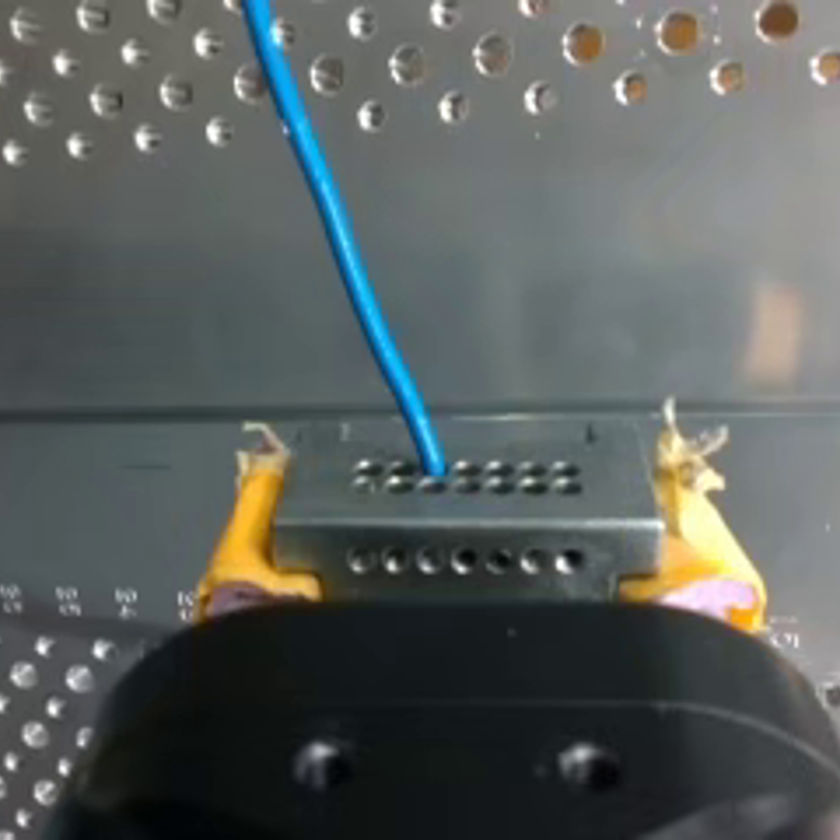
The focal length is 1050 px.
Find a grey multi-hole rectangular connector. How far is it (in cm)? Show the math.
Pixel: (533, 526)
Edges: (278, 512), (656, 512)
Size in pixels = 656 − 278 = 378 px
Actual size ≈ 4.1 cm
Depth = focal length × actual size / size in pixels = 1050 × 4.1 / 378 = 11.4 cm
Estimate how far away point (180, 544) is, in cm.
29.2
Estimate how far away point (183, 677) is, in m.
0.081
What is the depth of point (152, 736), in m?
0.076
